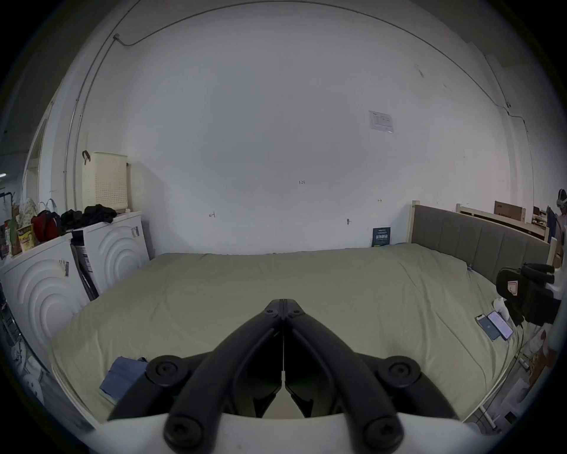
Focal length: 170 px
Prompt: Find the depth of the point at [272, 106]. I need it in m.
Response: 0.996m

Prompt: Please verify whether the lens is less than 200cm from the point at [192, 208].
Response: yes

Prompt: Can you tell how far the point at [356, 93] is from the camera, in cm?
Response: 97.2cm

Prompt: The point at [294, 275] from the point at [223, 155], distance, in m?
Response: 0.915m

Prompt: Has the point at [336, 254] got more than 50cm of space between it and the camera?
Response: yes

